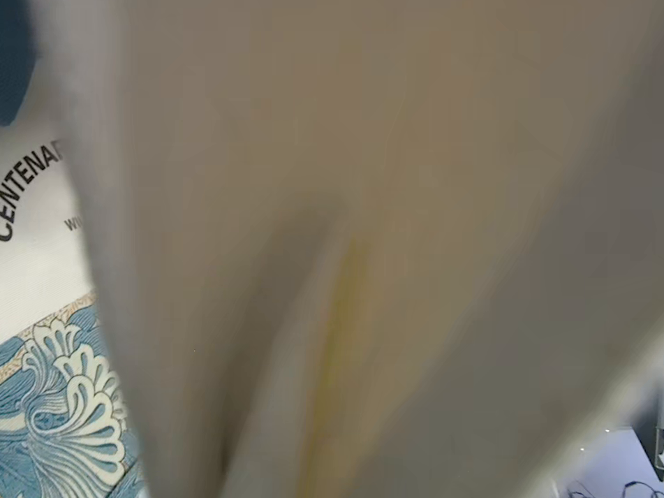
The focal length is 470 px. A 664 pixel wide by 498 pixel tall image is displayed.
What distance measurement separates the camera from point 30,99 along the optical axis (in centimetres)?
24.0

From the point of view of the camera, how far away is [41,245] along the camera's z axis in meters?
0.228

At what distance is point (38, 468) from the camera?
0.647ft

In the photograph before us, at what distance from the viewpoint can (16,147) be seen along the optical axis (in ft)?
0.742

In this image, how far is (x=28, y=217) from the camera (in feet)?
0.732

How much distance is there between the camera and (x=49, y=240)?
0.234 m

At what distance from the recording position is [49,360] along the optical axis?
0.218 meters

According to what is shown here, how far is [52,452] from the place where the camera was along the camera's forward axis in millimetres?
206

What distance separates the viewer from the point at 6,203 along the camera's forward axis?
0.211 metres
